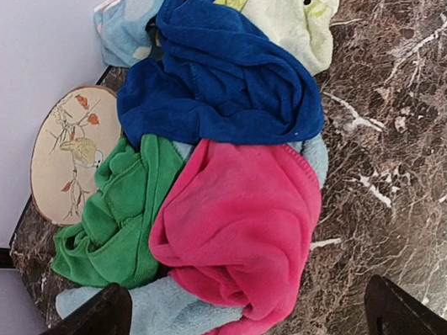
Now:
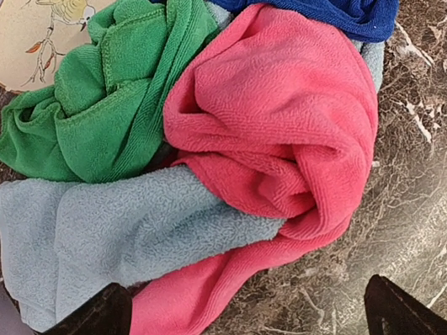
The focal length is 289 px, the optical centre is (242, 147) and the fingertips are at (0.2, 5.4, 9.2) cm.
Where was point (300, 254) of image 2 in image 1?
[264, 328]
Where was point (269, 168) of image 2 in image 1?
[215, 277]
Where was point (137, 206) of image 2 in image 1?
[146, 305]
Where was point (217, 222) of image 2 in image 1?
[199, 311]
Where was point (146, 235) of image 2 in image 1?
[158, 323]
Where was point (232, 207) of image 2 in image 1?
[205, 301]
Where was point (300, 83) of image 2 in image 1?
[222, 216]
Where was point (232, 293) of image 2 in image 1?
out of view
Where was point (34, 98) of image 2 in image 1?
[73, 231]
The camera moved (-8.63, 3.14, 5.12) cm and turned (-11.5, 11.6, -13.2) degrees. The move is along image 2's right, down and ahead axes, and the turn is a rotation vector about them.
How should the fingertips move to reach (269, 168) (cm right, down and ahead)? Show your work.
In image 1: (215, 277)
Lens distortion: large, but it mostly cancels out here
Corrected for the turn = (215, 277) rotated by (11.5, -11.6, 13.2) degrees = (136, 201)
Parallax in x = 136 − 269 = -133 px
Pixels from centre = 136 − 242 = -106 px
Depth = (focal length × move right − pixels from centre × move ahead) ÷ parallax = (289 × (-8.63) − (-106) × 5.12) ÷ (-133) = (-2494.07 − (-542.72)) ÷ (-133) = -1951.35 ÷ (-133) = 14.7 cm
Right of the camera = (x − centre x) × depth ÷ focal length = (269 − 242) × 14.7 ÷ 289 = 1.4 cm
Down from the camera = (y − centre y) × depth ÷ focal length = (168 − 147) × 14.7 ÷ 289 = 1.1 cm
Offset = (right, down, depth) − fingertips = (1.4, 1.1, 14.7) − (0.2, 5.4, 9.2) = (1.2, -4.3, 5.5) cm
Between the fingers? no
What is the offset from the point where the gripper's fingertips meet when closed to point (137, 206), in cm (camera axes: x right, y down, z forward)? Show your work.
In image 1: (146, 305)
Lens distortion: too large to triangulate
Depth ≈ 15.4 cm
Right of the camera ≈ -5.9 cm
Down from the camera ≈ 3.4 cm
Offset = (right, down, depth) − fingertips = (-5.9, 3.4, 15.4) − (0.2, 5.4, 9.2) = (-6.1, -2.0, 6.2) cm
Between the fingers? no
